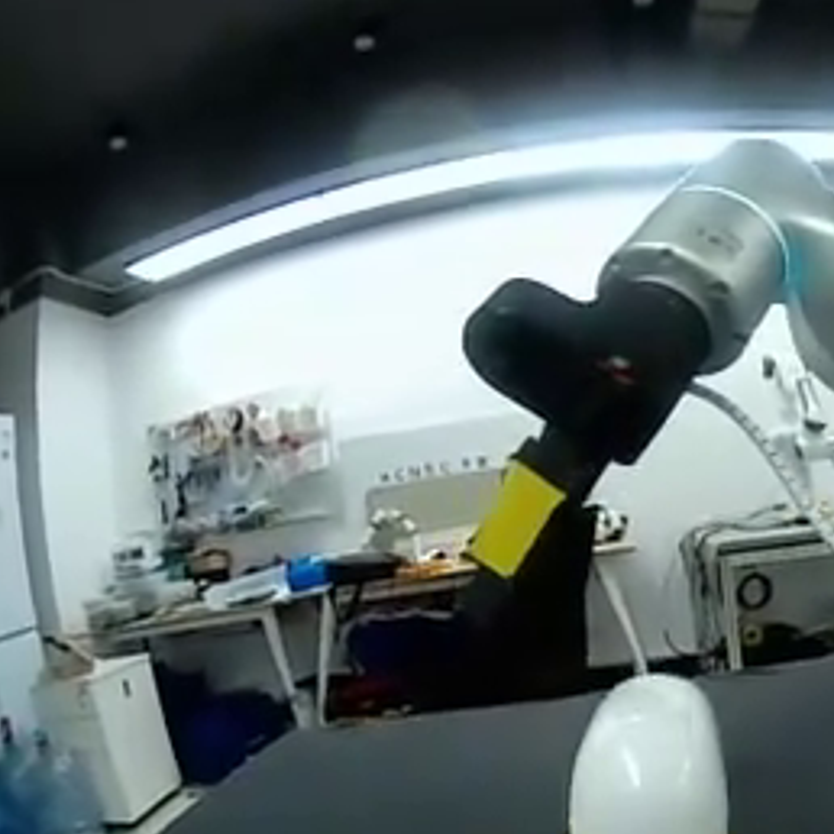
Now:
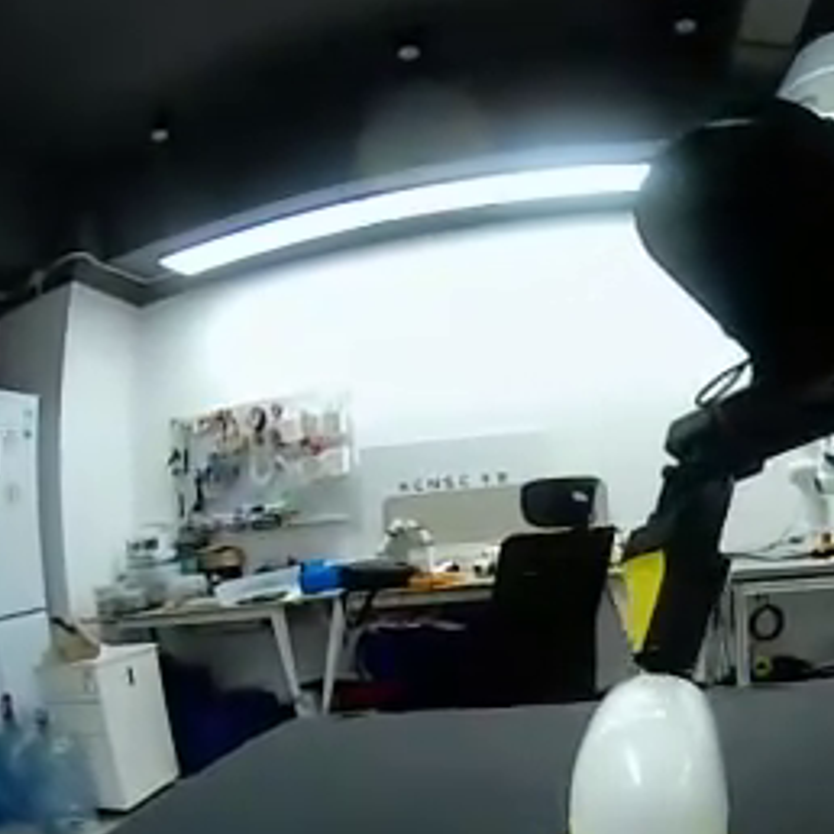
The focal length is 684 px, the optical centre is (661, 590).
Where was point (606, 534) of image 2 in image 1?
[589, 514]
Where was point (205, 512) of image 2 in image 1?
[188, 517]
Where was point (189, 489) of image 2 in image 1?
[170, 495]
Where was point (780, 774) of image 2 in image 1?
[777, 765]
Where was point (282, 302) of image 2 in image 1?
[252, 301]
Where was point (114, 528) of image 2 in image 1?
[99, 540]
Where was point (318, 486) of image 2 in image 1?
[299, 482]
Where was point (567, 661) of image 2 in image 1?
[559, 637]
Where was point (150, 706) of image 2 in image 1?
[147, 716]
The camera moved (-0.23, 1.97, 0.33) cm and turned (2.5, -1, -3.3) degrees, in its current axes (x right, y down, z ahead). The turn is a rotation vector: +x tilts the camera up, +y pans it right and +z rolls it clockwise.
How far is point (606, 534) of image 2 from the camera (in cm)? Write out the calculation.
Match in image 1: (589, 514)
Lens distortion: small
With the camera's turn undone = (589, 514) rotated by (-2.5, 1, 3.3) degrees = (605, 541)
Shift in y = 541 - 534 = 7 px, too small to triangulate
Estimated depth ≈ 208.6 cm
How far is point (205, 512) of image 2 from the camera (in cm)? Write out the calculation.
Match in image 1: (188, 517)
Lens distortion: too large to triangulate
Estimated depth ≈ 297.1 cm
